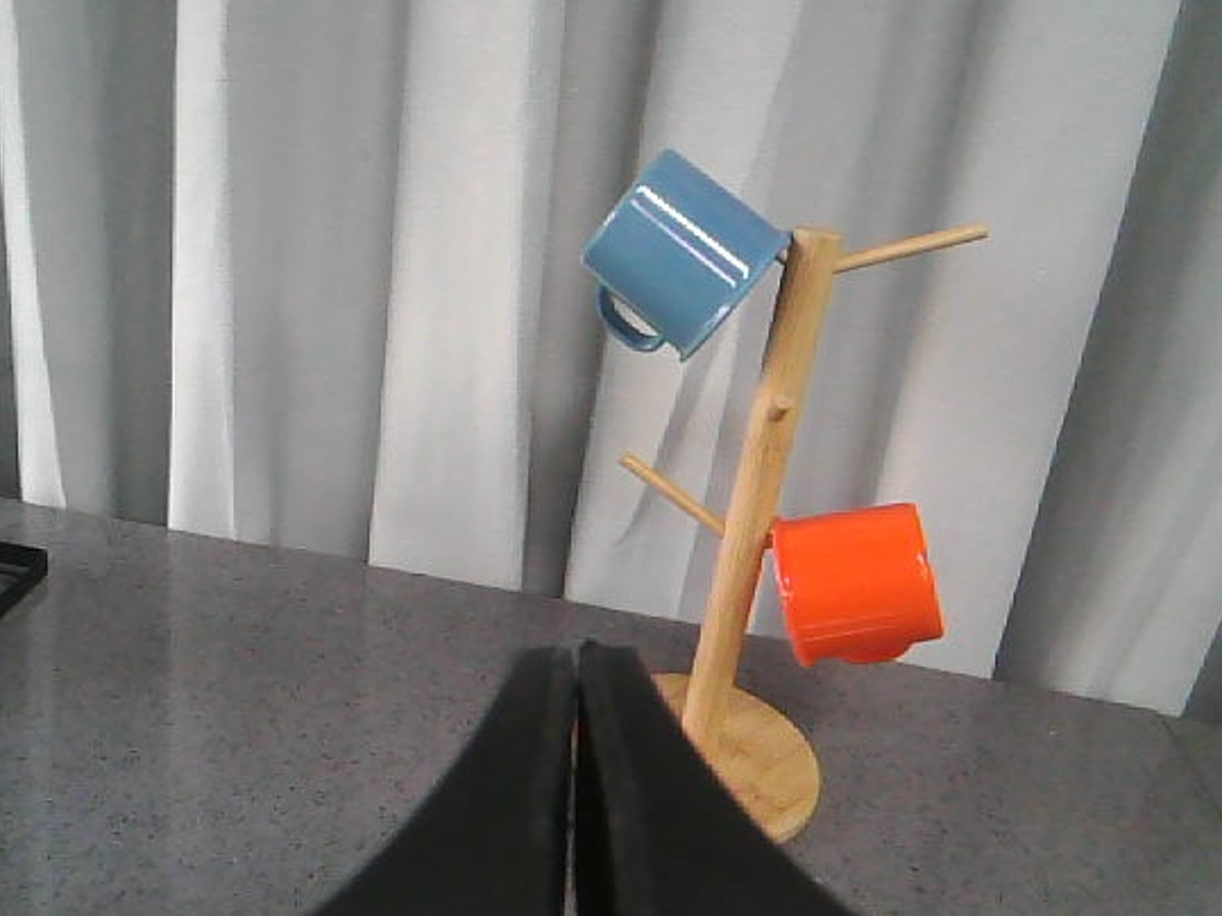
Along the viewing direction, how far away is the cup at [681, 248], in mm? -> 471 millimeters
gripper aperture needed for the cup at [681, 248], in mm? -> 67 millimeters
